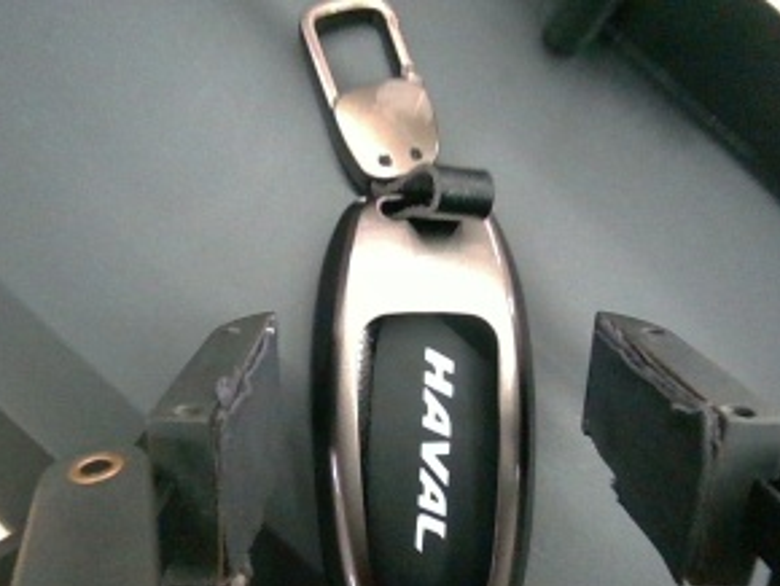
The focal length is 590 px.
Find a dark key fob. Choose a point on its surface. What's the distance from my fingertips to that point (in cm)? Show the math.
Where the fingertips would meet: pixel (429, 356), depth ≈ 11.2 cm
Dark key fob: pixel (420, 353), depth ≈ 8.6 cm
Forward = object depth − fingertip depth = 8.6 − 11.2 = -2.6 cm
Right of the fingertips ≈ -0.3 cm
Down from the fingertips ≈ -0.2 cm
Distance = √(forward² + right² + down²) = √((-2.6)² + (-0.3)² + (-0.2)²) = 2.6 cm
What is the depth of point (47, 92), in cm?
12.3
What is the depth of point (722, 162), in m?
0.14
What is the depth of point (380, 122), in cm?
12.2
